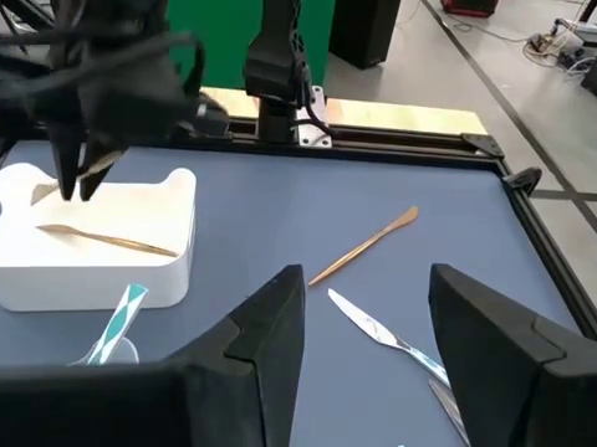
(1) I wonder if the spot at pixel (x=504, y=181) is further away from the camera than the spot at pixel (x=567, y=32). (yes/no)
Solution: No.
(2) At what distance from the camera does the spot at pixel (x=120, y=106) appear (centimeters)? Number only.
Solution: 25.1
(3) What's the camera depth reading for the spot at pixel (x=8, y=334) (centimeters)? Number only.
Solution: 40.4
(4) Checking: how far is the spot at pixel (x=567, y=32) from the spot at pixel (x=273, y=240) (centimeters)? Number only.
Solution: 463.3
